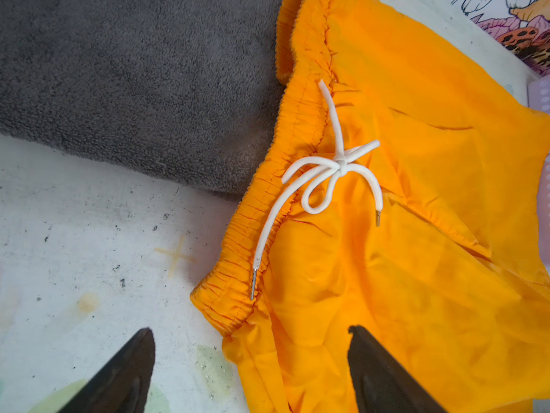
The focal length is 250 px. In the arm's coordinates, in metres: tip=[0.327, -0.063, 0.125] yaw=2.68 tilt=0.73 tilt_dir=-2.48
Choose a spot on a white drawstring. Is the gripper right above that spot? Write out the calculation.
White drawstring: at (331, 169)
Spot straight below the gripper: (207, 305)
Gap right in the image ≈ 0.080 m
Gap up in the image ≈ 0.087 m
Image right, in the arm's axes = (cos(yaw), sin(yaw)) = (cos(2.68), sin(2.68)) = (-0.895, 0.445)
Image up, in the arm's axes = (-sin(yaw), cos(yaw)) = (-0.445, -0.895)
Move = gap right · image right + gap up · image up = 0.080 · (-0.895, 0.445) + 0.087 · (-0.445, -0.895) = (-0.110, -0.042) m
Target = tip + move = (0.327, -0.063) + (-0.110, -0.042) = (0.217, -0.105) m
Length of the move = √((-0.110)² + (-0.042)²) = 0.118 m
Lined up (within 0.02 m)? 0.118 ≥ 0.02, so no
